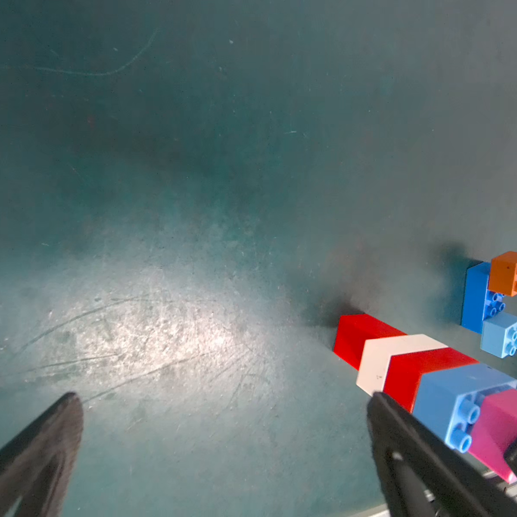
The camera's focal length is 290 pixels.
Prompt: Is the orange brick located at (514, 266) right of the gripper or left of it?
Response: right

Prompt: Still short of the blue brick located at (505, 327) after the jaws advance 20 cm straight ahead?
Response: no

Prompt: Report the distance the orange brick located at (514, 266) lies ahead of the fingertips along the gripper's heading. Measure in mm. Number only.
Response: 165

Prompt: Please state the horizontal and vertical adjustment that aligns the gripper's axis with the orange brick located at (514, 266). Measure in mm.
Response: right by 262; down by 41

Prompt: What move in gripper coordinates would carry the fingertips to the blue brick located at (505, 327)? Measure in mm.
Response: right by 270; down by 98; forward by 154

